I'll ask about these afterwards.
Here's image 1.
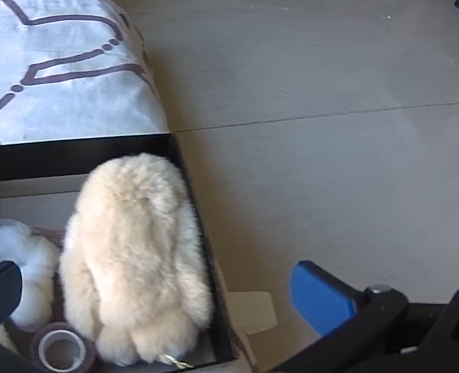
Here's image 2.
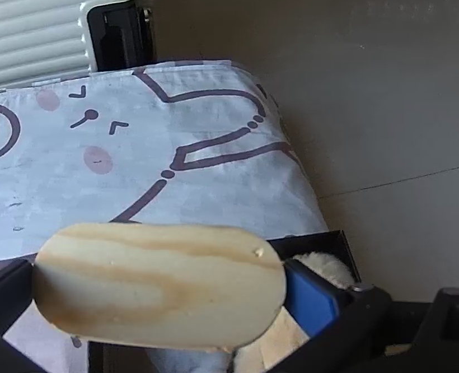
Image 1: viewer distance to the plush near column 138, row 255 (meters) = 0.25
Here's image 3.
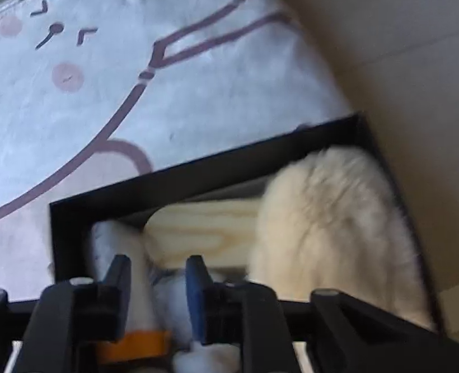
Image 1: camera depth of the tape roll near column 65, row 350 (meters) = 0.25
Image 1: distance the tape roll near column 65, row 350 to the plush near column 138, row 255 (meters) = 0.09
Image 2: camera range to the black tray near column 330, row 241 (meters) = 0.33
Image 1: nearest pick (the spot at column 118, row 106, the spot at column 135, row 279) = spot at column 135, row 279
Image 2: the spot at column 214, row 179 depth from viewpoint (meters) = 0.44
